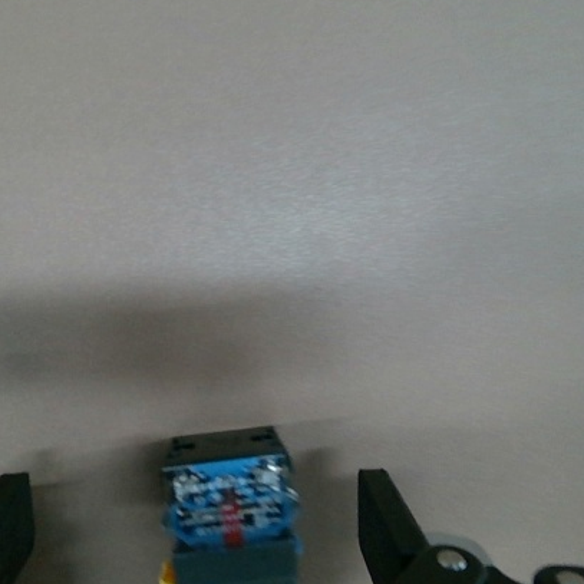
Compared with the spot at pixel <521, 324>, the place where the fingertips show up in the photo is lower.
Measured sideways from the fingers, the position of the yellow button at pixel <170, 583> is 0.6 cm left.
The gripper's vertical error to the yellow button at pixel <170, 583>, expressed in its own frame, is 1.9 cm down.
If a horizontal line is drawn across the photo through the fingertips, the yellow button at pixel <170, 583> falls below it.
